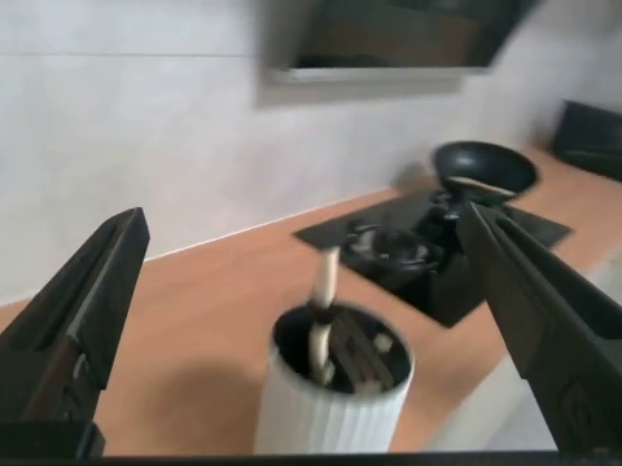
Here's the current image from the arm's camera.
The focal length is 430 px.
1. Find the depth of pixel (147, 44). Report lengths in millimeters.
696
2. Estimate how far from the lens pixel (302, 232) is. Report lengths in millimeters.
1063
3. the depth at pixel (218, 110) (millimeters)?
856
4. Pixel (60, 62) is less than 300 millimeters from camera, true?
no
